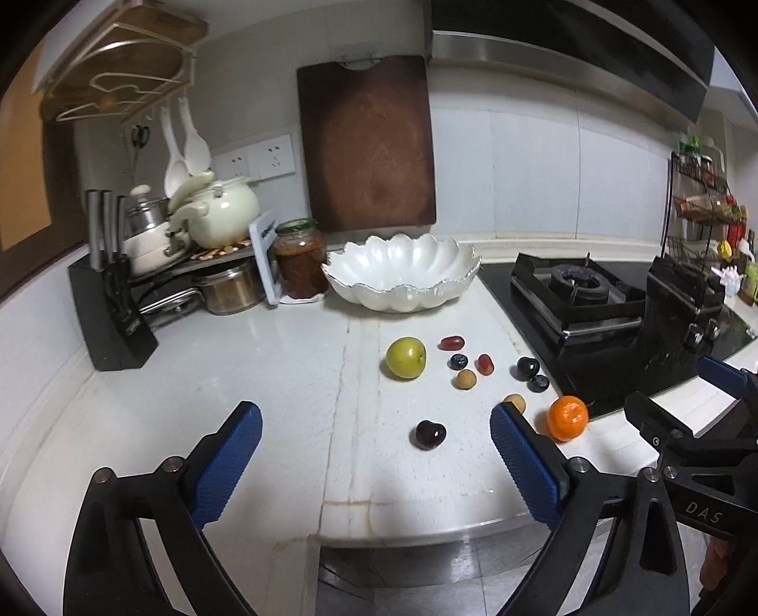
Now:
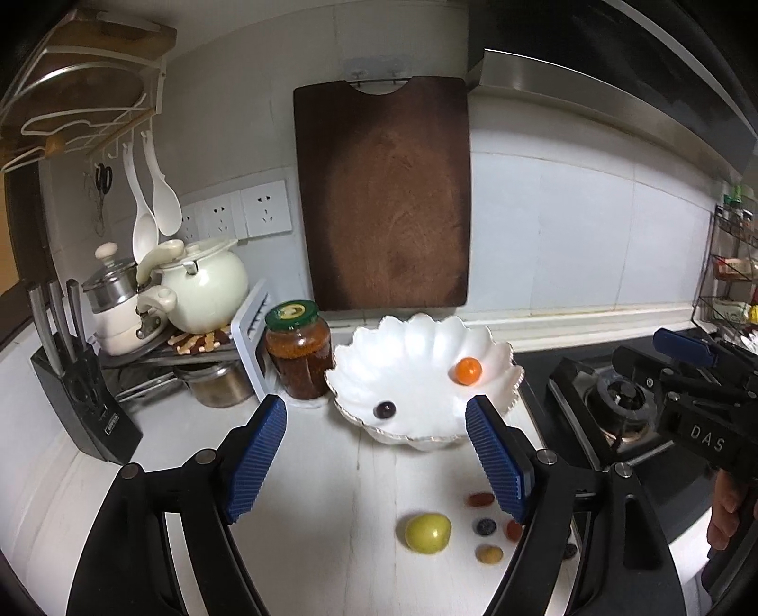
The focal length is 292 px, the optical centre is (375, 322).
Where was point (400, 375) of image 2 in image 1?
[383, 277]
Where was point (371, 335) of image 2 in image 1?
[359, 248]
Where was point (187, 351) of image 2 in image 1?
[209, 257]
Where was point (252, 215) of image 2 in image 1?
[264, 162]
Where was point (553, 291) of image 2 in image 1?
[513, 217]
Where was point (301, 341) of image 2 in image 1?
[302, 243]
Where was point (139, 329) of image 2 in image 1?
[167, 248]
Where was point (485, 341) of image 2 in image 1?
[453, 247]
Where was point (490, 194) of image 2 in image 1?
[449, 138]
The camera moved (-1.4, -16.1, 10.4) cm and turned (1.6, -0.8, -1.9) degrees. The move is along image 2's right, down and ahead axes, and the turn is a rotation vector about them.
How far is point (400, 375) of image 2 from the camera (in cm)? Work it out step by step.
Same point in image 1: (383, 277)
Lens distortion: small
With the camera's turn undone = (383, 277) rotated by (-1.6, 0.8, 1.9) degrees = (388, 286)
Parallax in y = 286 − 375 = -89 px
Pixels from centre = 286 − 322 = -36 px
Depth = (focal length × move down − pixels from centre × move ahead) ÷ parallax = (292 × (-16.1) − (-36) × 10.4) ÷ (-89) = (-4701.2 − (-374.4)) ÷ (-89) = -4326.8 ÷ (-89) = 48.6 cm
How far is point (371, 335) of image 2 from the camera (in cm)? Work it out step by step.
Same point in image 1: (359, 248)
Lens distortion: small
With the camera's turn undone = (359, 248) rotated by (-1.6, 0.8, 1.9) degrees = (365, 256)
Parallax in y = 256 − 335 = -79 px
Pixels from centre = 256 − 322 = -66 px
Depth = (focal length × move down − pixels from centre × move ahead) ÷ parallax = (292 × (-16.1) − (-66) × 10.4) ÷ (-79) = (-4701.2 − (-686.4)) ÷ (-79) = -4014.8 ÷ (-79) = 50.8 cm
